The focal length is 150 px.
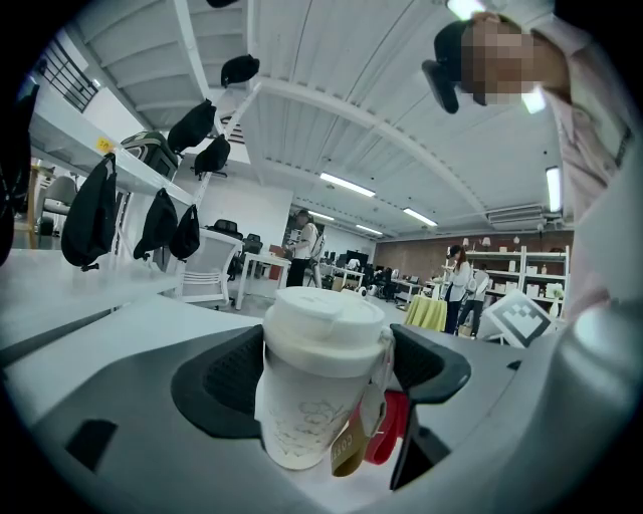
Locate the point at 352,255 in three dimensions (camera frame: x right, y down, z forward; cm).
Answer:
(87.6, 4.6, 488.1)

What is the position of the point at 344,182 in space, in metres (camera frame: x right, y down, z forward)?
(0.377, -1.439, 2.856)

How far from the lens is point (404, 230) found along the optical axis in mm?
5149

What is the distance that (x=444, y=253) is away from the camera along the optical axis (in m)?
4.134

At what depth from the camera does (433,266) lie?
4277mm

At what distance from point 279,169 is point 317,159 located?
101.2cm

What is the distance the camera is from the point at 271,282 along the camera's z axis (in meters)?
3.775

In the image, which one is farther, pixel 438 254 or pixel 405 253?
pixel 405 253

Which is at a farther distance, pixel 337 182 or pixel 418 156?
pixel 337 182

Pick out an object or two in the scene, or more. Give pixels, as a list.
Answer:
- red strap (389, 430)
- cup (312, 351)

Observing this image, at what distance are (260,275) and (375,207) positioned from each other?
3.953m

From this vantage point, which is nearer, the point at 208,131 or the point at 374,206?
the point at 208,131

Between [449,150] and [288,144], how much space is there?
9.300 ft

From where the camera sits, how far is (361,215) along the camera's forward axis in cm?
521.5

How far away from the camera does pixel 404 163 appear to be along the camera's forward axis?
2348 mm

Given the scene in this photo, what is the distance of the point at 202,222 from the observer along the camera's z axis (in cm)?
363.2

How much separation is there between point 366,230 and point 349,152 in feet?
10.418

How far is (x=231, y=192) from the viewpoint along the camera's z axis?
12.522 feet
